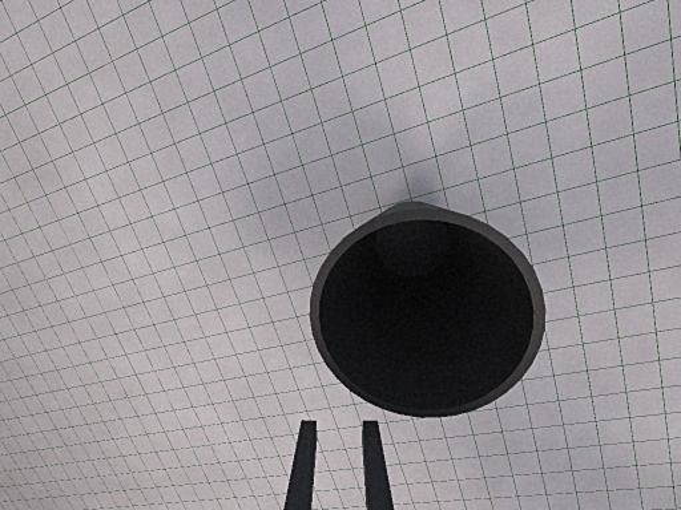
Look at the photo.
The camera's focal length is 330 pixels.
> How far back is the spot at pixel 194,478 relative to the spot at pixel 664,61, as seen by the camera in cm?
Approx. 13.0cm.
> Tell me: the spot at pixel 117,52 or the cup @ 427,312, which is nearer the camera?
The cup @ 427,312.
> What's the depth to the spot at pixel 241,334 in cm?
Approx. 23.5cm.
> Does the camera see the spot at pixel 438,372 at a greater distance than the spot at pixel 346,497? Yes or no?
No.
